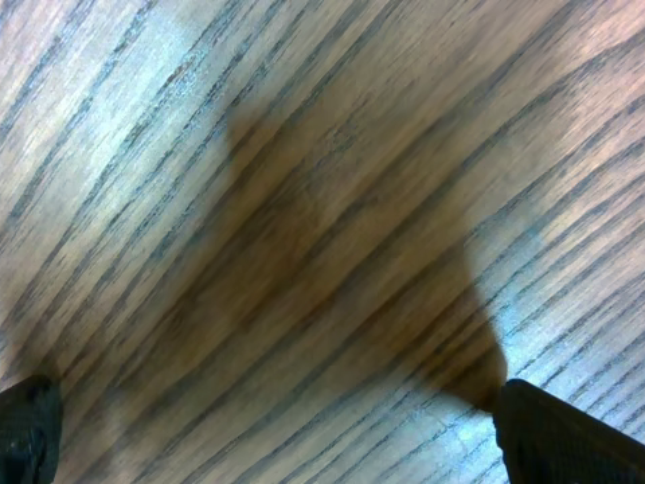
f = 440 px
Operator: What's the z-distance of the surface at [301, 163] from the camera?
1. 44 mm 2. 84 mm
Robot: 2
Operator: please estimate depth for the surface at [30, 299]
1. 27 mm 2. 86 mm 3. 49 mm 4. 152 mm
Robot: 2
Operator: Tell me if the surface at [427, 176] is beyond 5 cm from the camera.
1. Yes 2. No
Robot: 1
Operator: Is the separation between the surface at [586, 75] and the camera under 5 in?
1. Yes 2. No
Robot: 1
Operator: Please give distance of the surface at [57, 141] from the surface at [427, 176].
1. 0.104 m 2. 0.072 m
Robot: 2
